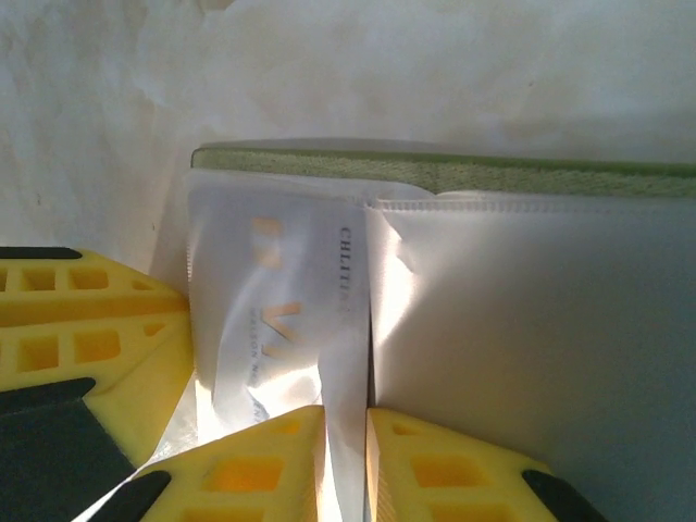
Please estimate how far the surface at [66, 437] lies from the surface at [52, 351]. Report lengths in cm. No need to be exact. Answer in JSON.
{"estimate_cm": 2}
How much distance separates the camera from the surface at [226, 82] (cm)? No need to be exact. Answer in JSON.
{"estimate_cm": 11}
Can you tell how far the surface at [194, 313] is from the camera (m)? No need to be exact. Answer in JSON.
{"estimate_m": 0.12}
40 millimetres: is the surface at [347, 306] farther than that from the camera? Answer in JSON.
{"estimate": true}
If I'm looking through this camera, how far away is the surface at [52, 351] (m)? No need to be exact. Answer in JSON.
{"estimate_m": 0.10}
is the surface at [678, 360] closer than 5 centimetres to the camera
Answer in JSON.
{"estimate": false}
